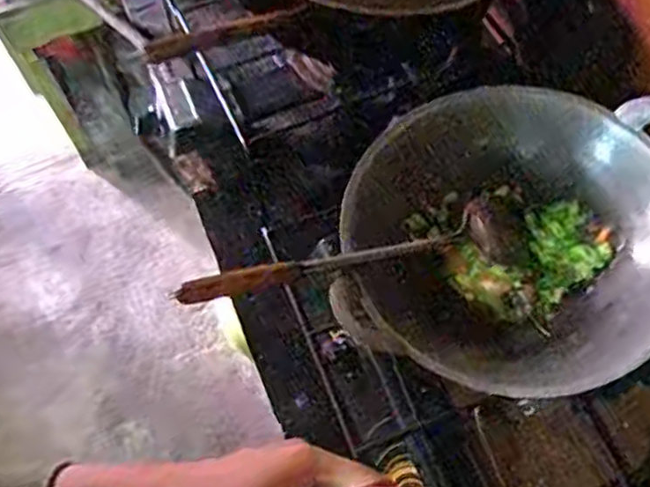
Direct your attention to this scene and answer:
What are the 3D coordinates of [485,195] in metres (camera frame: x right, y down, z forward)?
(0.185, -0.054, 0.798)

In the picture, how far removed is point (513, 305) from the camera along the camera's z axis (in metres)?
0.76

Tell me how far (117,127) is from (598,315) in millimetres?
1377

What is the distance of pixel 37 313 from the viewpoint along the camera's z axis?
1.69 m

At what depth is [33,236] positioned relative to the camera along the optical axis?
1.76m

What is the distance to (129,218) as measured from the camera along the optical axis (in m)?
1.75

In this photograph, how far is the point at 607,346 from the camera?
0.68 metres

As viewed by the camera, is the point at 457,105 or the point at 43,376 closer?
the point at 457,105

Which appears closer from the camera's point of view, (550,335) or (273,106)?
(550,335)

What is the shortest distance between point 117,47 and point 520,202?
39.33 inches

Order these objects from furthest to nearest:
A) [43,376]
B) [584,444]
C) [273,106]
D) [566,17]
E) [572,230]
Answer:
[43,376] → [273,106] → [566,17] → [572,230] → [584,444]

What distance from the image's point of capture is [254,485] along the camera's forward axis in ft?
1.17

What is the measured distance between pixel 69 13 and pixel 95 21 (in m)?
0.05

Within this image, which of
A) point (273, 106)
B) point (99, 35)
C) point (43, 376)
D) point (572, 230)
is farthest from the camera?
point (43, 376)

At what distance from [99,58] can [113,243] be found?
0.44 metres

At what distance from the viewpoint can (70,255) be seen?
1725 mm

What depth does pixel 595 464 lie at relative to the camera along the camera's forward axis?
2.313 ft

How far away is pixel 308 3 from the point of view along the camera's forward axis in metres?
0.94

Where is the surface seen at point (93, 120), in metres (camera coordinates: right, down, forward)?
(-0.558, -0.299, 1.745)

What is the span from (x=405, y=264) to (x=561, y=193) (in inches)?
8.05

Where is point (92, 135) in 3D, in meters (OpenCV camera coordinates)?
(-0.581, -0.271, 1.800)

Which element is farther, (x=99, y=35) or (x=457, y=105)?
(x=99, y=35)

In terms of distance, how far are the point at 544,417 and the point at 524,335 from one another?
0.09 meters
